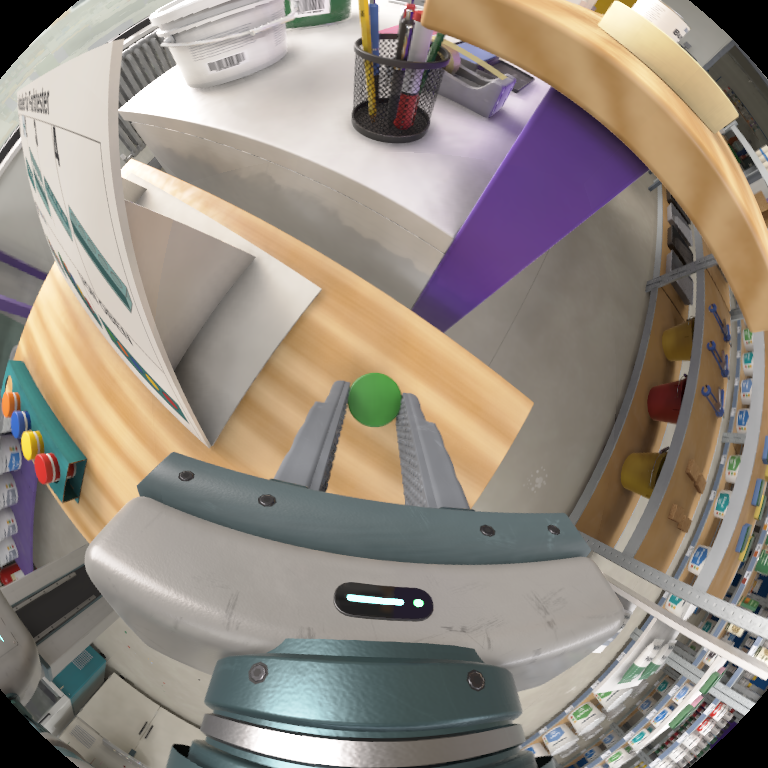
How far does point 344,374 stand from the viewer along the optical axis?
27.4cm

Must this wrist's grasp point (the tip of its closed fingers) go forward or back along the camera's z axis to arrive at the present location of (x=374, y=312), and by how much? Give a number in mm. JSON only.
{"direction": "forward", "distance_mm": 73}

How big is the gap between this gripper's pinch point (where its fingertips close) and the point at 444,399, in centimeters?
9.9

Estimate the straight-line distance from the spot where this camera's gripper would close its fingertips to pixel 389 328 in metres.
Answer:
0.10

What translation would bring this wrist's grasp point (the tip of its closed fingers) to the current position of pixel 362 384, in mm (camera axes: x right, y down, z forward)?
(-7, -13, -10)

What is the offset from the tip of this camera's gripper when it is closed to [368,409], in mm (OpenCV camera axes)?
(-3, 4, -11)

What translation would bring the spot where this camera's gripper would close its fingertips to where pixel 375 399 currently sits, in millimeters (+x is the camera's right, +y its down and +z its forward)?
(2, -3, -10)

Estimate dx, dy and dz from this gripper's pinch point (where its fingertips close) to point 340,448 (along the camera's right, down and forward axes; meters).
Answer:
(-0.033, 0.047, 0.061)

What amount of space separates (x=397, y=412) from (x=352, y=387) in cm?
3.5

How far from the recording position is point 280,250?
0.904ft

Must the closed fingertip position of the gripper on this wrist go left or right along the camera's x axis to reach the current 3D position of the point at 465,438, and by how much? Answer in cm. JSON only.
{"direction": "right", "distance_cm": 8.8}

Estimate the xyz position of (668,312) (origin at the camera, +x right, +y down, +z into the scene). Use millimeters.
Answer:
(1830, -460, 1232)

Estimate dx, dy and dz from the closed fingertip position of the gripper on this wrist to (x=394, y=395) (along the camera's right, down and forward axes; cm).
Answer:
(1.4, -0.6, -0.8)

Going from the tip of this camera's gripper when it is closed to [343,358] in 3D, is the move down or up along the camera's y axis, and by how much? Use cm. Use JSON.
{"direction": "up", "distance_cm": 3.7}

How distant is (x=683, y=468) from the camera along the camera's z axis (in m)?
0.73

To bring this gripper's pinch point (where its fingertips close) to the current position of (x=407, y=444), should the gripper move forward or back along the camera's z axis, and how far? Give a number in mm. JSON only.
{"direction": "back", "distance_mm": 59}

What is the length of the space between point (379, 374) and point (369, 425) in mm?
35

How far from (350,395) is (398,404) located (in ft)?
0.11

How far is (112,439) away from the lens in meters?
0.24

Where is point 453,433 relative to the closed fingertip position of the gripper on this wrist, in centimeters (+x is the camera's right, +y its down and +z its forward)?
(7.5, 3.5, 7.3)
